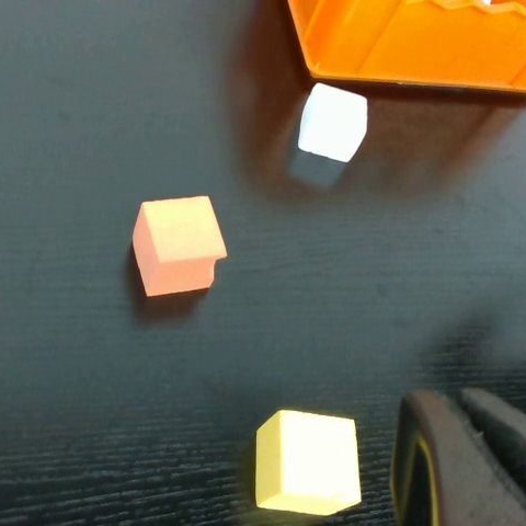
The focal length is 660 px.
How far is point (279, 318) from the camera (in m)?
0.362
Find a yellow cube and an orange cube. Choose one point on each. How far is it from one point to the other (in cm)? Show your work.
Yellow cube: pixel (307, 449), depth ≈ 28.8 cm
Orange cube: pixel (178, 240), depth ≈ 32.8 cm
Difference in the image plane ≈ 10.9 cm
Depth difference = 32.8 − 28.8 = 4.0 cm
Distance = √(difference in the image plane² + depth difference²) = √(10.9² + 4.0²) = 11.6 cm
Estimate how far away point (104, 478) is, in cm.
29.8
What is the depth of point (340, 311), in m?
0.375
